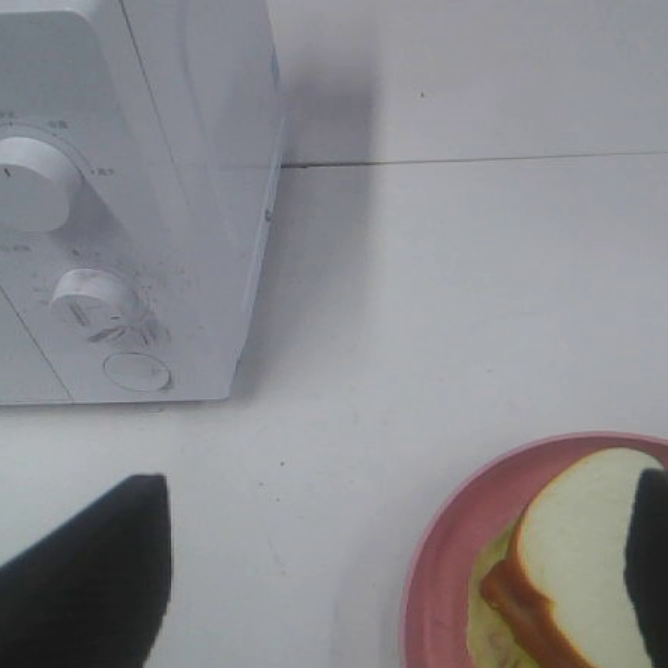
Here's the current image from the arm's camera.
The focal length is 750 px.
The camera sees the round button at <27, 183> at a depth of 29.9 centimeters.
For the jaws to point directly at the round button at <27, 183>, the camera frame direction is up.
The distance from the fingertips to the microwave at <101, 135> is 24.3 centimeters.
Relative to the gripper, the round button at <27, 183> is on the left.
